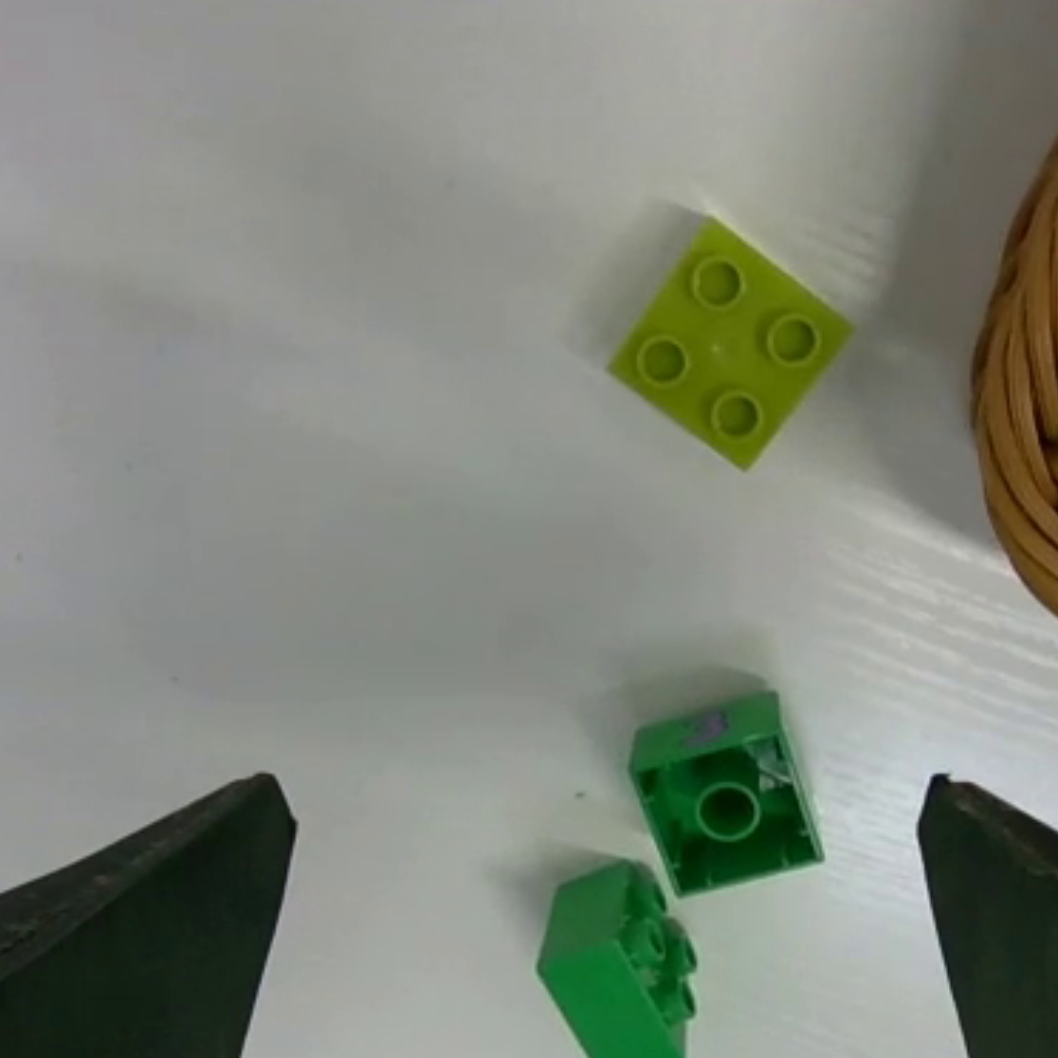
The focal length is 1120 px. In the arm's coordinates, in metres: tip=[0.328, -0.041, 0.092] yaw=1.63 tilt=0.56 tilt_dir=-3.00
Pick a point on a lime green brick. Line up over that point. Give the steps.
Lime green brick: at (732, 342)
Where the gripper would land: (637, 626)
Error right in the picture ≈ 0.018 m
Error up in the picture ≈ 0.057 m
Picture right, in the arm's axes = (cos(yaw), sin(yaw)) = (cos(1.63), sin(1.63)) = (-0.059, 0.998)
Picture up, in the arm's axes = (-sin(yaw), cos(yaw)) = (-0.998, -0.059)
Move = error right * picture right + error up * picture up = 0.018 * (-0.059, 0.998) + 0.057 * (-0.998, -0.059) = (-0.058, 0.015) m
Goal = tip + move = (0.328, -0.041) + (-0.058, 0.015) = (0.270, -0.026) m
Length of the move = sqrt((-0.058)^2 + 0.015^2) = 0.060 m
Lined up to begin with (within 0.02 m)? 0.060 >= 0.02, so no
